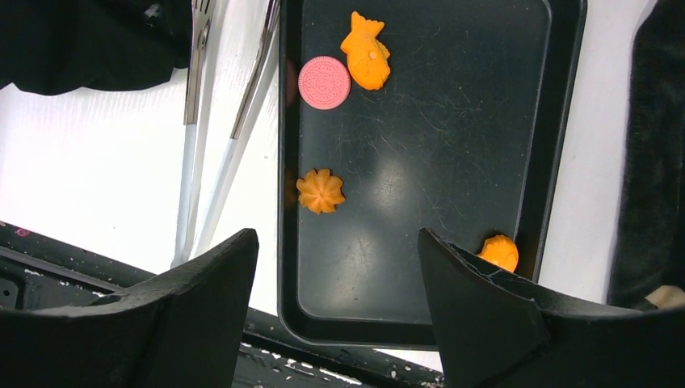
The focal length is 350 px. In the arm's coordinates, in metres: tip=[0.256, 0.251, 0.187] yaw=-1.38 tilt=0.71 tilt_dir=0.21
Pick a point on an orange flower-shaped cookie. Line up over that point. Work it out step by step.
Orange flower-shaped cookie: at (320, 191)
Spot straight below the gripper: (342, 178)
Error right in the image ≈ -0.020 m
Error up in the image ≈ -0.012 m
Image right, in the arm's axes = (cos(yaw), sin(yaw)) = (cos(-1.38), sin(-1.38)) = (0.190, -0.982)
Image up, in the arm's axes = (-sin(yaw), cos(yaw)) = (0.982, 0.190)
Move = error right × image right + error up × image up = -0.020 × (0.190, -0.982) + (-0.012) × (0.982, 0.190) = (-0.016, 0.017) m
New position = tip + move = (0.256, 0.251) + (-0.016, 0.017) = (0.240, 0.268) m
Distance to move = √((-0.016)² + 0.017²) = 0.023 m
Lined up already (within 0.02 m)? 0.023 ≥ 0.02, so no
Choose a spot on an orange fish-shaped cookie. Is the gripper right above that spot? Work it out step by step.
Orange fish-shaped cookie: at (367, 61)
Spot straight below the gripper: (342, 178)
Error right in the image ≈ 0.021 m
Error up in the image ≈ 0.101 m
Image right, in the arm's axes = (cos(yaw), sin(yaw)) = (cos(-1.38), sin(-1.38)) = (0.190, -0.982)
Image up, in the arm's axes = (-sin(yaw), cos(yaw)) = (0.982, 0.190)
Move = error right × image right + error up × image up = 0.021 × (0.190, -0.982) + 0.101 × (0.982, 0.190) = (0.103, -0.001) m
New position = tip + move = (0.256, 0.251) + (0.103, -0.001) = (0.359, 0.250) m
Distance to move = √(0.103² + (-0.001)²) = 0.103 m
Lined up (within 0.02 m)? 0.103 ≥ 0.02, so no
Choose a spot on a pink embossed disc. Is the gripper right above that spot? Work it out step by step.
Pink embossed disc: at (324, 83)
Spot straight below the gripper: (342, 178)
Error right in the image ≈ -0.015 m
Error up in the image ≈ 0.083 m
Image right, in the arm's axes = (cos(yaw), sin(yaw)) = (cos(-1.38), sin(-1.38)) = (0.190, -0.982)
Image up, in the arm's axes = (-sin(yaw), cos(yaw)) = (0.982, 0.190)
Move = error right × image right + error up × image up = -0.015 × (0.190, -0.982) + 0.083 × (0.982, 0.190) = (0.079, 0.030) m
New position = tip + move = (0.256, 0.251) + (0.079, 0.030) = (0.335, 0.281) m
Distance to move = √(0.079² + 0.030²) = 0.085 m
Lined up (within 0.02 m)? 0.085 ≥ 0.02, so no
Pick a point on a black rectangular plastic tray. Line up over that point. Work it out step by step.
Black rectangular plastic tray: at (437, 145)
Spot straight below the gripper: (342, 178)
Error right in the image ≈ 0.086 m
Error up in the image ≈ 0.030 m
Image right, in the arm's axes = (cos(yaw), sin(yaw)) = (cos(-1.38), sin(-1.38)) = (0.190, -0.982)
Image up, in the arm's axes = (-sin(yaw), cos(yaw)) = (0.982, 0.190)
Move = error right × image right + error up × image up = 0.086 × (0.190, -0.982) + 0.030 × (0.982, 0.190) = (0.046, -0.079) m
New position = tip + move = (0.256, 0.251) + (0.046, -0.079) = (0.302, 0.172) m
Distance to move = √(0.046² + (-0.079)²) = 0.091 m
Lined up already (within 0.02 m)? 0.091 ≥ 0.02, so no
